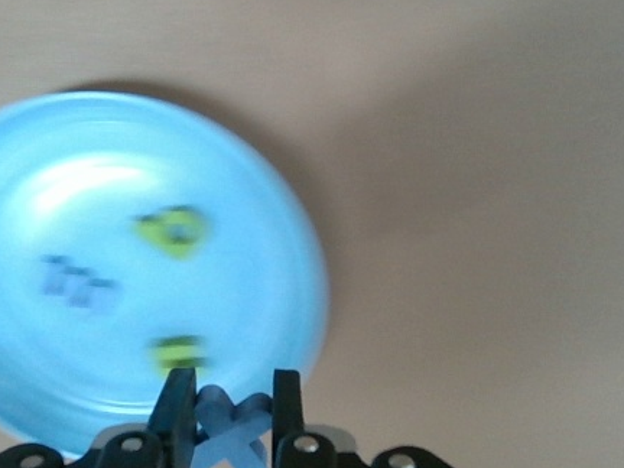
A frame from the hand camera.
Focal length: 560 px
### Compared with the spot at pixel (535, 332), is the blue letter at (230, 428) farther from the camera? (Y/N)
N

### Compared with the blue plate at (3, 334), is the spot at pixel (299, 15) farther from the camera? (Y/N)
N

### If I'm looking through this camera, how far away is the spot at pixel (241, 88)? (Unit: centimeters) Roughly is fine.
Approx. 25 centimeters

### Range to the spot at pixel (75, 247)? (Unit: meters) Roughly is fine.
Approx. 0.27 meters

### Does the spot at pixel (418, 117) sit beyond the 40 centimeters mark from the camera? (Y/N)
N

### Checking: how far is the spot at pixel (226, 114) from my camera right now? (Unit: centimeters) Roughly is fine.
Approx. 26 centimeters

